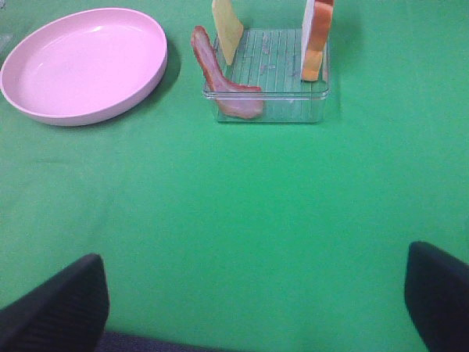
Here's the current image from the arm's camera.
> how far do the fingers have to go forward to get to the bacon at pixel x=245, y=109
Roughly 12.5 inches.
